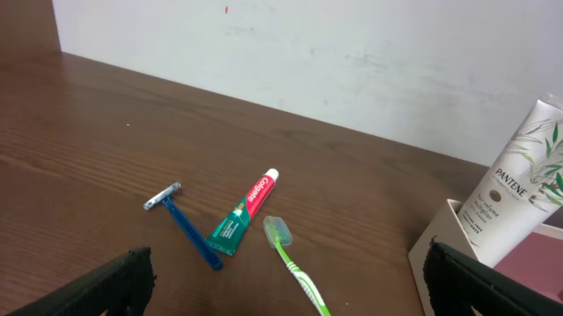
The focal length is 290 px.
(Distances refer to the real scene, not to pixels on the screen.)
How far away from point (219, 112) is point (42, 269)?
1.196 feet

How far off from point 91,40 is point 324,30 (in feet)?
1.610

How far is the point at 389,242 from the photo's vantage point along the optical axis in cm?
35.3

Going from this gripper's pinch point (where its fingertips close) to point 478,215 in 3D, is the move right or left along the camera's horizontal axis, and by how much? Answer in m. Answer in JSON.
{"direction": "right", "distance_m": 0.170}

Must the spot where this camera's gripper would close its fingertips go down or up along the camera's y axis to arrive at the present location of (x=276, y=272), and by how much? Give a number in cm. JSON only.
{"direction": "down", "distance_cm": 7.9}

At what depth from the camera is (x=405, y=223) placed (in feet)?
1.284

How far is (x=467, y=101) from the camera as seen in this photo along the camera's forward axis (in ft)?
1.798

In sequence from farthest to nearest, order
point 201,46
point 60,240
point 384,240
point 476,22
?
point 201,46 > point 476,22 > point 384,240 > point 60,240

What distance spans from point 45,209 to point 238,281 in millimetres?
207

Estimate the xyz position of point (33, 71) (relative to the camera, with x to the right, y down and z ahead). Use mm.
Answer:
(-455, -159, 515)

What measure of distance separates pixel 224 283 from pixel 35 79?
1.674ft

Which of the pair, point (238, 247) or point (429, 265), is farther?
point (238, 247)

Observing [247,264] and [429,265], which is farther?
[247,264]

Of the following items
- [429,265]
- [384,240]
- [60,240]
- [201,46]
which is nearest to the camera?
[429,265]

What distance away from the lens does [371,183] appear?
0.455 meters

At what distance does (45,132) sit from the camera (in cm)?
38.1

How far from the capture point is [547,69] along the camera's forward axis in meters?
0.500

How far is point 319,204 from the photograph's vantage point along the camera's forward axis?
0.386 meters

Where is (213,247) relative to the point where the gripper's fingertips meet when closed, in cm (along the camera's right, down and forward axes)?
(-6.9, 5.5, 19.0)

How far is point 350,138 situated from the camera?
0.578 meters

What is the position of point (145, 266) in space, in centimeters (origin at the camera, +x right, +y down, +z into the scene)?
(-4.4, 3.4, 9.0)

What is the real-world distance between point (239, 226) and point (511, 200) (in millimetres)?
245

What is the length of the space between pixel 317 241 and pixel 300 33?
38.9 cm

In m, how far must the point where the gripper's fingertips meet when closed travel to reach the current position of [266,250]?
0.216

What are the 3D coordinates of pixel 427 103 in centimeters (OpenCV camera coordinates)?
(28.3, -11.0, 56.2)

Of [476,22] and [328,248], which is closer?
[328,248]

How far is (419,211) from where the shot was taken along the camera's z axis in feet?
1.387
